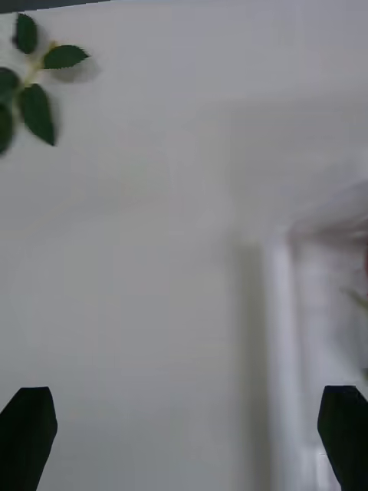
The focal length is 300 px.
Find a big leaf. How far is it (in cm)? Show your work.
Position in the image: (34, 106)
Edges: (30, 86), (42, 139)
Size in the image = sqrt((42 - 30)^2 + (139 - 86)^2) = 54 px
Actual size: about 4.9 cm
Depth = focal length * actual size / size in the image = 300 * 4.9 / 54 = 27.2 cm
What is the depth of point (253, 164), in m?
0.25
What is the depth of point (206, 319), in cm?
24.9
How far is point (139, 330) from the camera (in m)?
0.26
